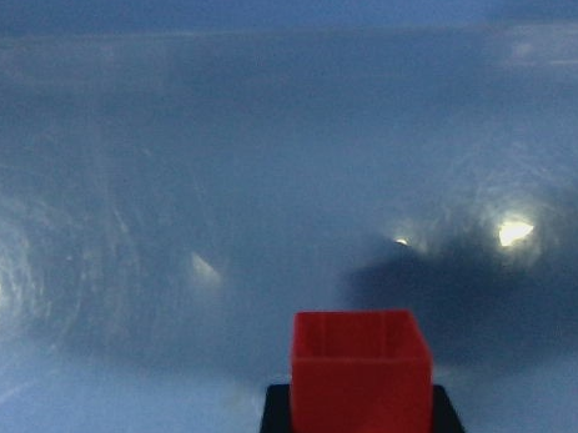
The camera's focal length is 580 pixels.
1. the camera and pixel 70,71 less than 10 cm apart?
No.
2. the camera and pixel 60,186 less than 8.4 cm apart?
No.
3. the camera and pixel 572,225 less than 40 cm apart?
Yes.
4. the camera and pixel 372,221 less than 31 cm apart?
Yes.
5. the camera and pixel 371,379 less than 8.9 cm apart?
No.
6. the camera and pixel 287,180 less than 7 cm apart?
No.
